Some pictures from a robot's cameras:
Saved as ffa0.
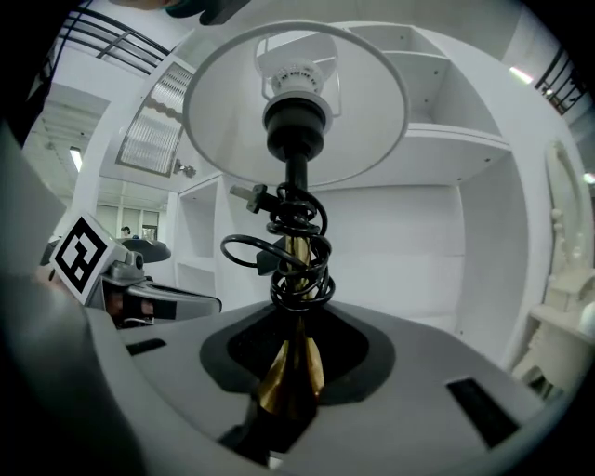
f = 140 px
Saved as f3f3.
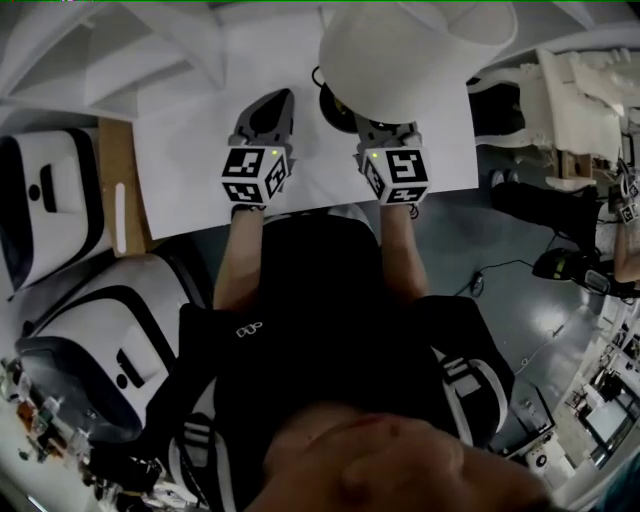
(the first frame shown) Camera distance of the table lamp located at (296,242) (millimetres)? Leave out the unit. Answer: 94
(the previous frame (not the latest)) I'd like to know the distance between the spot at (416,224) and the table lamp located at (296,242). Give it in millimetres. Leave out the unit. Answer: 413
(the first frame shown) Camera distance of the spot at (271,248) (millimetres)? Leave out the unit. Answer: 90
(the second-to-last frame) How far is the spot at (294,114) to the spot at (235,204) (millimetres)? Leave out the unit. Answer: 328
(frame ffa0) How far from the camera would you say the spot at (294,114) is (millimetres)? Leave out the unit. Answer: 95
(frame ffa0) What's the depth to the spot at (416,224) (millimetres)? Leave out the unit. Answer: 328
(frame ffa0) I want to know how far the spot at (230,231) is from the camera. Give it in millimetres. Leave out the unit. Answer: 359
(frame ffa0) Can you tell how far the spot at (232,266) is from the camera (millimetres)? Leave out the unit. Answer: 363
